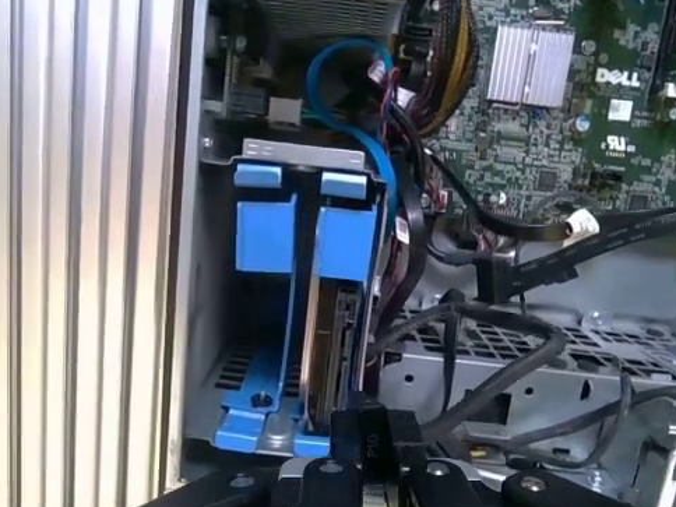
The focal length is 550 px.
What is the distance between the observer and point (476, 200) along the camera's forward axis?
337 mm

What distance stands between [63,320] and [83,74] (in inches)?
6.36

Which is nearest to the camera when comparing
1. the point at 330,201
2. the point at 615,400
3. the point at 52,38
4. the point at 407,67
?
the point at 330,201

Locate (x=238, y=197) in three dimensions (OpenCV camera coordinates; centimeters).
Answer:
(-3.6, -2.0, 20.1)

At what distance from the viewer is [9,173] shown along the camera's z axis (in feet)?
1.15

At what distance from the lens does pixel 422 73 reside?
0.29 meters

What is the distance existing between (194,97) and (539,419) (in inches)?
8.78

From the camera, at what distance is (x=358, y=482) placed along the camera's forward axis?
106mm

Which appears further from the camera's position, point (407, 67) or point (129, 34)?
point (129, 34)

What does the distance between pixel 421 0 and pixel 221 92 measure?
6.37 inches

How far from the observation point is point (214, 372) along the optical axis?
278mm

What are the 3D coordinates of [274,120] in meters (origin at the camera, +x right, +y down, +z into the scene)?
(-0.029, -0.059, 0.248)

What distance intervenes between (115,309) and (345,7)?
0.851ft

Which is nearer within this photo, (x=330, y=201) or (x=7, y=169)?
(x=330, y=201)

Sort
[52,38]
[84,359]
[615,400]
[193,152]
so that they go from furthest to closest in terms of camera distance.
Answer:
[84,359]
[52,38]
[615,400]
[193,152]

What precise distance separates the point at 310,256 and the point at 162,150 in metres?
0.18

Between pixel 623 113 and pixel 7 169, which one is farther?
pixel 7 169

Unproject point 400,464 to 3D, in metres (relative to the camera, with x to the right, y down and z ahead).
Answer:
(0.014, 0.047, 0.121)

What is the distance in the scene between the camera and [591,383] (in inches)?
10.77

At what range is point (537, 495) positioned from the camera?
3.98 inches

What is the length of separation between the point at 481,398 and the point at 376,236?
0.370ft

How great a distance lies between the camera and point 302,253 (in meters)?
0.22

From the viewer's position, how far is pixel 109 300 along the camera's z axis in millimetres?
366
